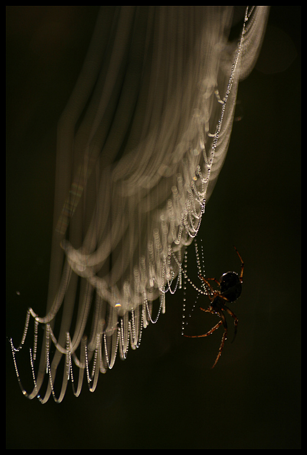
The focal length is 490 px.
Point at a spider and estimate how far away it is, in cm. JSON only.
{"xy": [221, 299], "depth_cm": 7.0}
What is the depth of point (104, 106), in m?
0.058
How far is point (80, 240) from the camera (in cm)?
6.0
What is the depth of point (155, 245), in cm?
6.8
